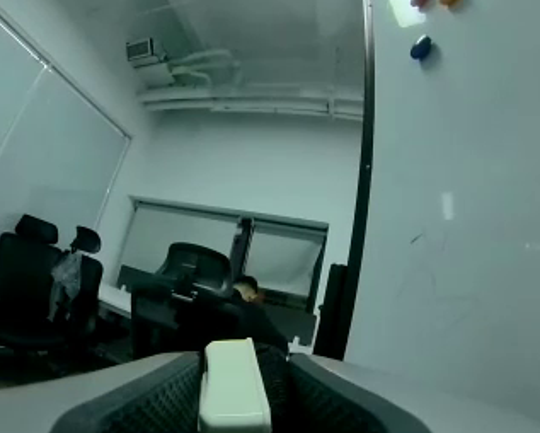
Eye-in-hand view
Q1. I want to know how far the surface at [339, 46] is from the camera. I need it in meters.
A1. 2.21 m

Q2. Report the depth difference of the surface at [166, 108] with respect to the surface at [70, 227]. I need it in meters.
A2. 0.62 m

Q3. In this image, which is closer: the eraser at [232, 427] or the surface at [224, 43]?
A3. the eraser at [232, 427]

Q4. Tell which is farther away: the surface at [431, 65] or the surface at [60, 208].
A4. the surface at [60, 208]

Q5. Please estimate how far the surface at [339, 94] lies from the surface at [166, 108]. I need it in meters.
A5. 1.81 m

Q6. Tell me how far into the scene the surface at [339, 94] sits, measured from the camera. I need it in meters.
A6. 2.15 m

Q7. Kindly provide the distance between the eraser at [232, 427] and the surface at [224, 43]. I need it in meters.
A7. 3.04 m

